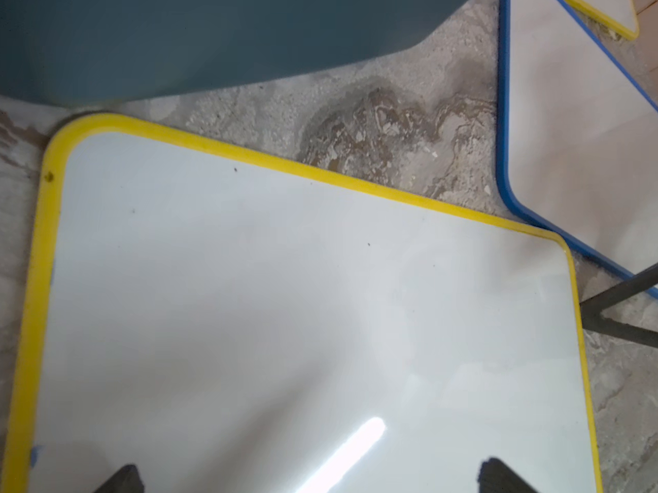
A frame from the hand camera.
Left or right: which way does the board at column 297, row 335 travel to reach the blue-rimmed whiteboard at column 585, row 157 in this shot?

right

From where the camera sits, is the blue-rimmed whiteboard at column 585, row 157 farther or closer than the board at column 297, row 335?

farther

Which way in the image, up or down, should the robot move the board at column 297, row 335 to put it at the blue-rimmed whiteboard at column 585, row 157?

up

